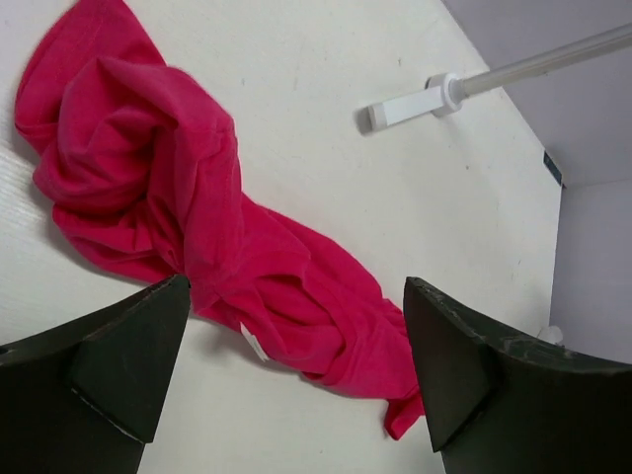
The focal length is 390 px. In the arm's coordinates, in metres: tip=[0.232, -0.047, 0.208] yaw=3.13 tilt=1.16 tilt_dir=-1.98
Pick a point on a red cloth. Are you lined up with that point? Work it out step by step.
Red cloth: pixel (136, 170)
Where the gripper would land if lowered vertically: (135, 285)
Gap right in the image ~ -0.017 m
Gap up in the image ~ 0.079 m
Image right, in the arm's axes = (cos(yaw), sin(yaw)) = (cos(3.13), sin(3.13)) = (-1.000, 0.012)
Image up, in the arm's axes = (-sin(yaw), cos(yaw)) = (-0.012, -1.000)
Move = gap right * image right + gap up * image up = -0.017 * (-1.000, 0.012) + 0.079 * (-0.012, -1.000) = (0.016, -0.079) m
Goal = tip + move = (0.232, -0.047) + (0.016, -0.079) = (0.248, -0.126) m
Distance to move = sqrt(0.016**2 + (-0.079)**2) = 0.081 m
Lined up (within 0.02 m)? 0.081 >= 0.02, so no
